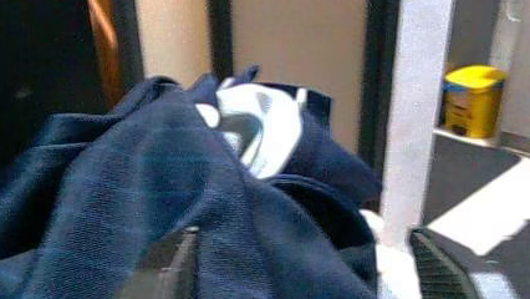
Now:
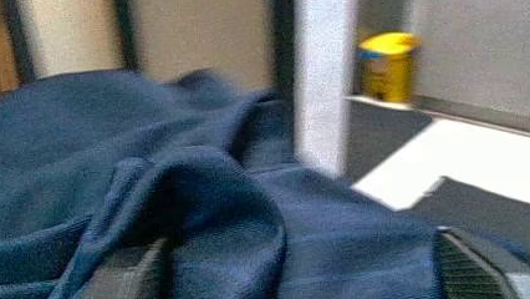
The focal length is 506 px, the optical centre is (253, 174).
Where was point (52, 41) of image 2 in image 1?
[157, 65]
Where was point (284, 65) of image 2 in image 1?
[376, 96]
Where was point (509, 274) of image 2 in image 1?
on the gripper
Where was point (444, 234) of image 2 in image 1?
on the gripper
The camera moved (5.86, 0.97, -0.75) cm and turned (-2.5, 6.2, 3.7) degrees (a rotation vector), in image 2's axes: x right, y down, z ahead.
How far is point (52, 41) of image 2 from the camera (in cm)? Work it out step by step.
Match in image 1: (157, 65)
Lens distortion: small
Corrected for the turn = (157, 65) rotated by (2.5, -6.2, -3.7) degrees = (90, 47)
Disparity in x = 90 - 52 = 38 px
Pixels from centre = 90 - 253 = -163 px
Depth = (focal length * move right - pixels from centre * move ahead) / disparity = (506 * 5.86 - (-163) * (-0.75)) / 38 = (2965.16 - 122.25) / 38 = 2842.91 / 38 = 74.8 cm
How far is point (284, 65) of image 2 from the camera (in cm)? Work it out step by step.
Match in image 1: (376, 96)
Lens distortion: small
Corrected for the turn = (376, 96) rotated by (2.5, -6.2, -3.7) degrees = (314, 69)
Disparity in x = 314 - 284 = 30 px
Pixels from centre = 314 - 253 = 61 px
Depth = (focal length * move right - pixels from centre * move ahead) / disparity = (506 * 5.86 - 61 * (-0.75)) / 30 = (2965.16 - (-45.75)) / 30 = 3010.91 / 30 = 100.4 cm
